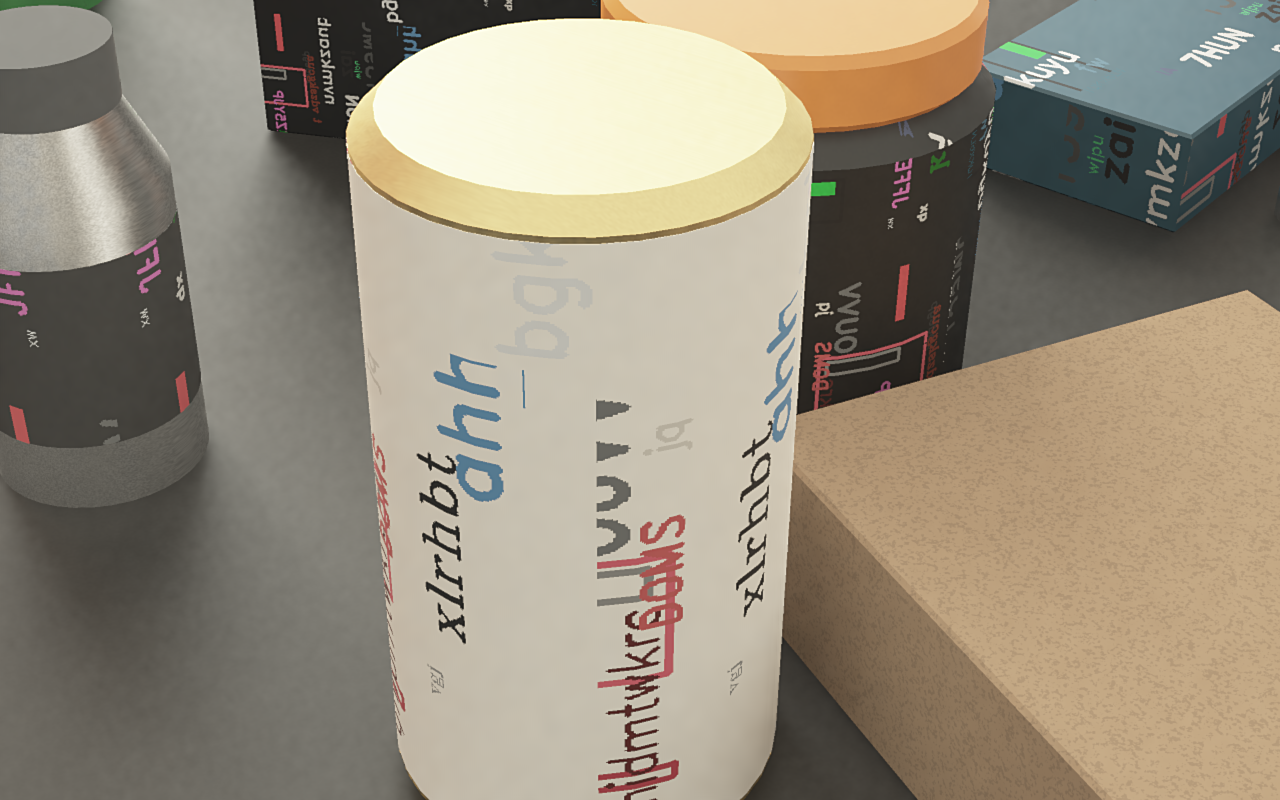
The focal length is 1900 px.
Along the camera's viewing axis, point (629, 155) is 25.2 centimetres out.
Between point (163, 260) and the can at pixel (582, 404), the one lying at greater depth is point (163, 260).
From the lens, the bottle at pixel (88, 277) is about 36.1 centimetres away.
